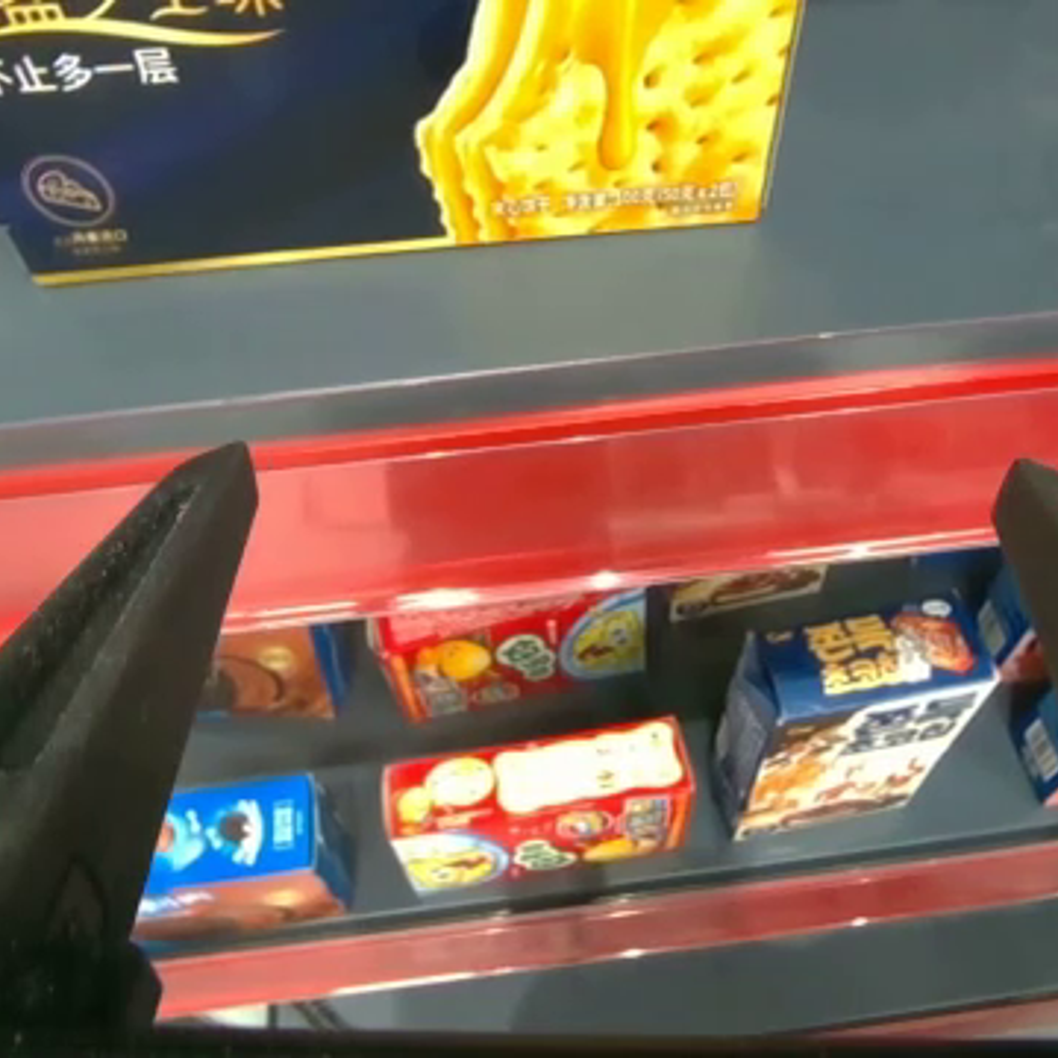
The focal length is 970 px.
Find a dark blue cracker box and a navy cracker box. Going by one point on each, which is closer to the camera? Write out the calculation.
Dark blue cracker box: pixel (859, 689), depth ≈ 42.3 cm
Navy cracker box: pixel (192, 133), depth ≈ 17.7 cm
Depths: 17.7 < 42.3
Answer: navy cracker box
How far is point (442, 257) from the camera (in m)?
0.204
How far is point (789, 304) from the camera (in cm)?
19.8
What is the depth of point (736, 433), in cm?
18.7
